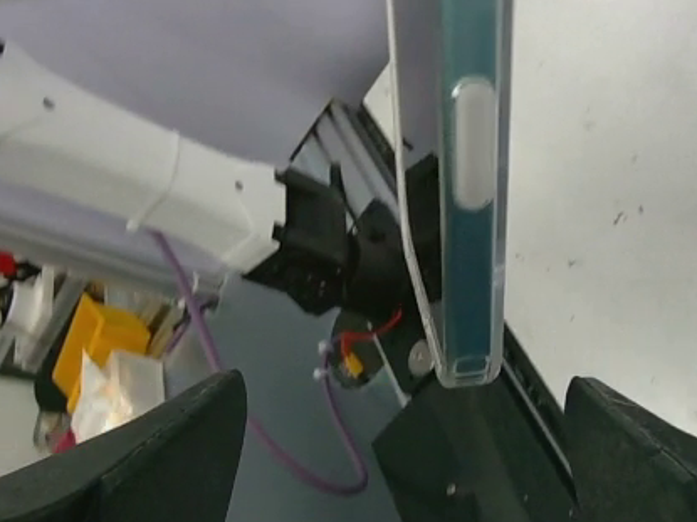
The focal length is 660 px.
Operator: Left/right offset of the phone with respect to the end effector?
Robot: right by 0.007 meters
